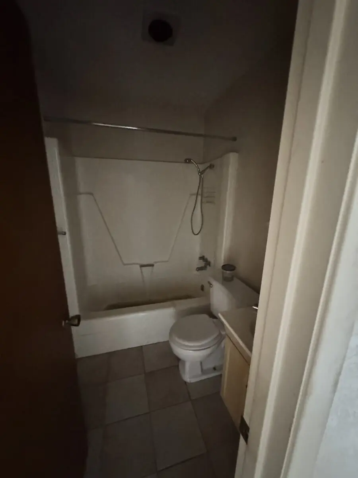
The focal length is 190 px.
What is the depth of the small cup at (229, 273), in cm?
178.1
